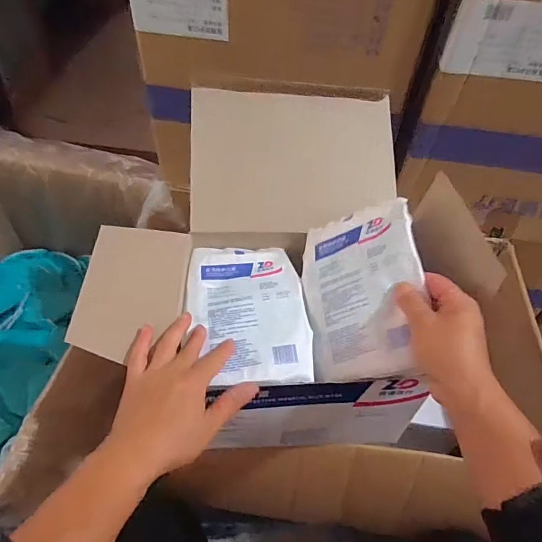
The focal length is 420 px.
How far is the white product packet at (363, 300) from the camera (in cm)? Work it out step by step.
Edge pixels: (366, 207), (366, 379)
Physical size ≈ 17.5 cm
Apparent size = 379 - 207 = 172 px
Depth = focal length · physical size / apparent size = 420 · 17.5 / 172 = 42.7 cm
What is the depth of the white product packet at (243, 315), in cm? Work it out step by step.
Edge pixels: (260, 249), (260, 385)
Physical size ≈ 14.9 cm
Apparent size = 385 - 249 = 136 px
Depth = focal length · physical size / apparent size = 420 · 14.9 / 136 = 46.0 cm
